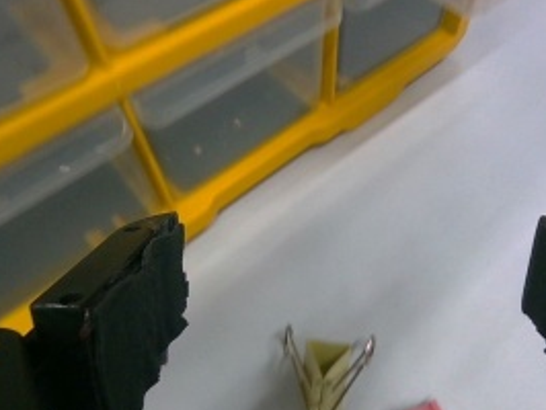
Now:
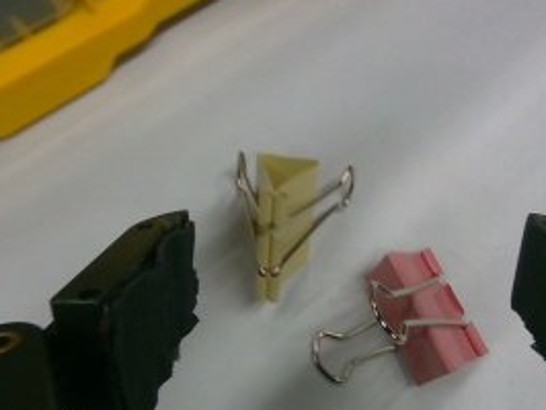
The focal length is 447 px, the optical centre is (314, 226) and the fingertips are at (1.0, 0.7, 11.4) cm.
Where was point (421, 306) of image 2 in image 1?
out of view
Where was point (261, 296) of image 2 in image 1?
out of view
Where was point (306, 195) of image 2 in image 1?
[343, 371]
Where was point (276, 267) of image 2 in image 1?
out of view
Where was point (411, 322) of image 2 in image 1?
out of view
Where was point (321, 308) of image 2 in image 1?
out of view
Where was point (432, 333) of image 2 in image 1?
out of view
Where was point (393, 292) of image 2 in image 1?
out of view
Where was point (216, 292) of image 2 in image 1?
out of view
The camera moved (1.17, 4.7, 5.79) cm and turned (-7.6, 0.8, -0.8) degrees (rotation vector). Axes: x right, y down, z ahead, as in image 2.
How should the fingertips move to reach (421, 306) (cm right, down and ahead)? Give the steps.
Match in image 1: out of view, so can't triangulate
Depth by eye ≈ 14.6 cm
Right of the camera = (x - centre x) · depth / focal length = (421 - 314) · 14.6 / 447 = 3.5 cm
Down from the camera = (y - centre y) · depth / focal length = (306 - 226) · 14.6 / 447 = 2.6 cm
From the fingertips = (right, down, depth) - fingertips = (3.5, 2.6, 14.6) - (1.0, 0.7, 11.4) = (2.5, 1.9, 3.2) cm
Between the fingers? no
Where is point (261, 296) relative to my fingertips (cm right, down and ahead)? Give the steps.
Match in image 1: out of view, so can't triangulate
Depth by eye ≈ 14.9 cm
Right of the camera = (x - centre x) · depth / focal length = (261 - 314) · 14.9 / 447 = -1.8 cm
Down from the camera = (y - centre y) · depth / focal length = (296 - 226) · 14.9 / 447 = 2.3 cm
From the fingertips = (right, down, depth) - fingertips = (-1.8, 2.3, 14.9) - (1.0, 0.7, 11.4) = (-2.8, 1.6, 3.5) cm
Between the fingers? no
